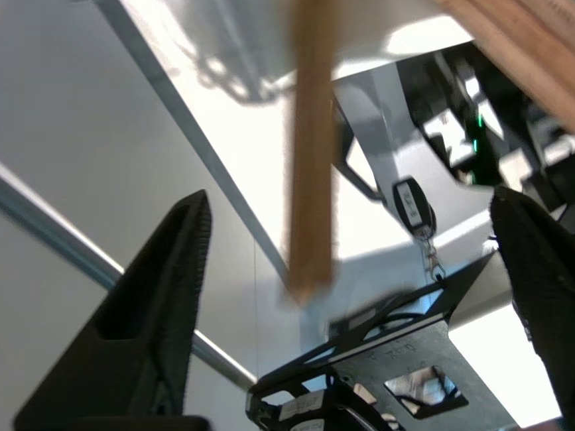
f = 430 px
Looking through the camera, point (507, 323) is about 29.4 cm away.
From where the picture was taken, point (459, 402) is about 33.9 cm away.
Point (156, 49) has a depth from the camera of 73.4 cm.
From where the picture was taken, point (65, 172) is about 45.2 cm away.
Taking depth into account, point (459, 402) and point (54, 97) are 49.4 cm apart.
